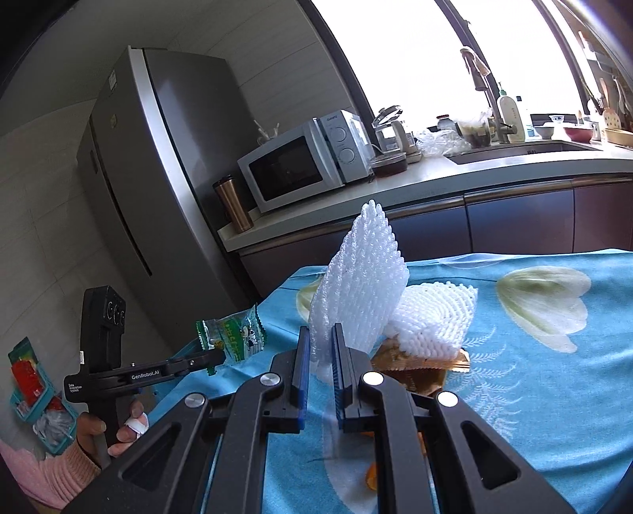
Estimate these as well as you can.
- Am I right that the surface at column 224, row 349 is closer to the camera than the surface at column 345, row 214, or not?
- Yes.
- Tell me whether the surface at column 418, row 386 is closer to the camera than the surface at column 240, row 80.
- Yes.
- What's the camera depth reading for the surface at column 401, row 168?
- 71.0 centimeters.
- Report the depth value at the surface at column 351, row 440.
- 16.9 centimeters.
